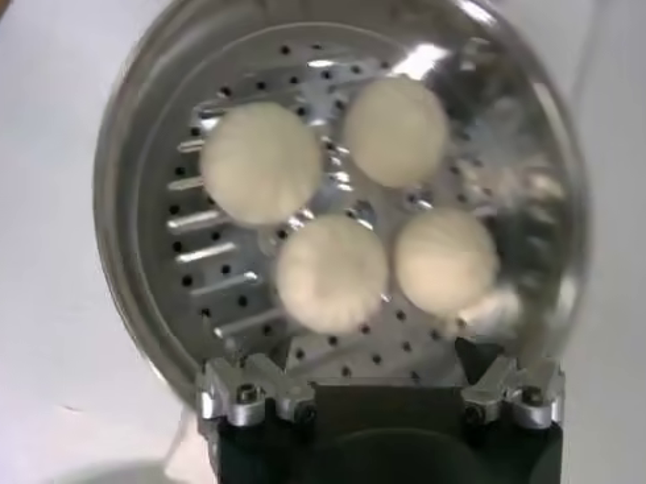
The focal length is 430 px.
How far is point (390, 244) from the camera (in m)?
0.318
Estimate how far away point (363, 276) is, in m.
0.261
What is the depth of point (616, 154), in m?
0.486
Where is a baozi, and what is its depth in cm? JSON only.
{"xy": [331, 271], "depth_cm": 26.1}
